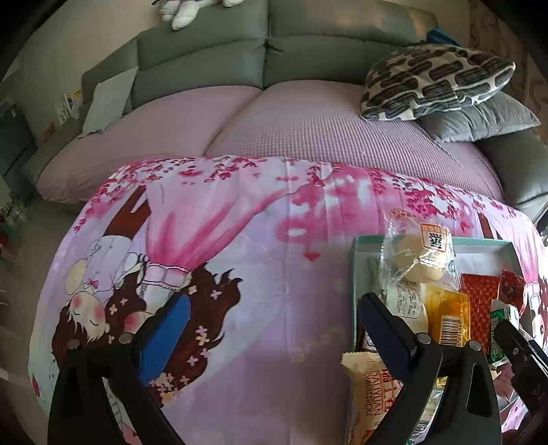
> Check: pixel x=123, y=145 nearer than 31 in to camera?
yes
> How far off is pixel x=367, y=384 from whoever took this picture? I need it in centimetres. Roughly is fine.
10
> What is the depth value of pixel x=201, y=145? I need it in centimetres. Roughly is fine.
44
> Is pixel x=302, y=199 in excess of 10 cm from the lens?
yes
